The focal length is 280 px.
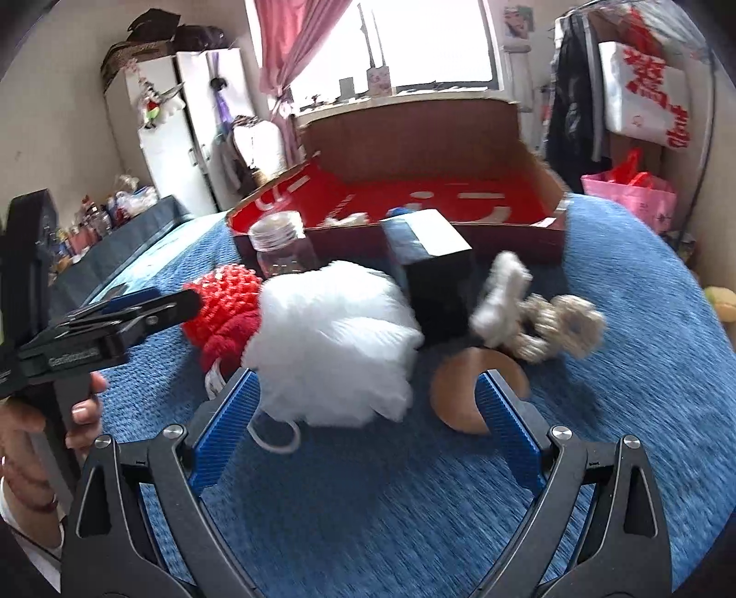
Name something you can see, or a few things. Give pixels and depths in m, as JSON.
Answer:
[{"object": "brown crescent", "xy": [460, 396], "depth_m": 0.139}, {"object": "red yarn", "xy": [226, 304], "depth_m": 0.201}, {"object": "black box", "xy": [433, 276], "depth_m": 0.152}, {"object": "pouf", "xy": [331, 350], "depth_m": 0.120}]

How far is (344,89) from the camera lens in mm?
1707

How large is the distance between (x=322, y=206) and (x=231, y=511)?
402 mm

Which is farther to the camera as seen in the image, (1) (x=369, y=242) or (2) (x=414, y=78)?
(2) (x=414, y=78)

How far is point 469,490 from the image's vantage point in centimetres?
10.4

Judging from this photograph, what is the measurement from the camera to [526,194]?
31.6 centimetres

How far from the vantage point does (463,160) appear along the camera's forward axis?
0.41 metres

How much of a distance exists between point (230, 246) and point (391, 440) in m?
0.36

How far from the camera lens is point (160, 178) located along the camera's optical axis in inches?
50.63

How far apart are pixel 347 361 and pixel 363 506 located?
7.3 cm

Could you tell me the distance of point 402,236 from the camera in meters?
0.17

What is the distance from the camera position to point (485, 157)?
0.39 m

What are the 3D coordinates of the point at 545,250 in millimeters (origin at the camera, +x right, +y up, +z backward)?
(155, 37, -208)

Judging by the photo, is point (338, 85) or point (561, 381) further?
point (338, 85)

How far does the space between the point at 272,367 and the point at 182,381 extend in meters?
0.13

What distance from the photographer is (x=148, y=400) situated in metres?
0.17

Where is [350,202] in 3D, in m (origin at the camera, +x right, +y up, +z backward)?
(-0.024, 0.142, -0.424)

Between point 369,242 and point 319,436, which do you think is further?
point 369,242
